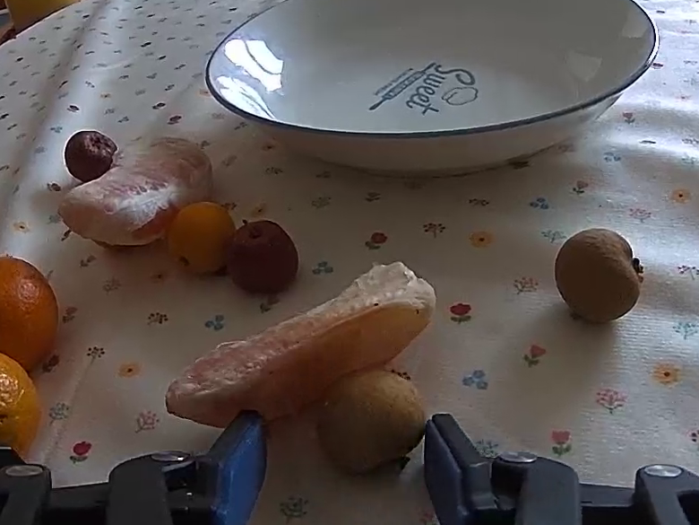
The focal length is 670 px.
If the picture were gradually cropped from its right side, which of the small brown round fruit at pixel (x=595, y=267) or the long peeled wedge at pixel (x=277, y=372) would survive longer?
[A] the small brown round fruit
[B] the long peeled wedge
Answer:
B
To make the small brown round fruit at pixel (x=595, y=267) bump the long peeled wedge by a sideways shove, should the shove go leftward or rightward, as the camera sees it?
[A] leftward
[B] rightward
Answer:
A
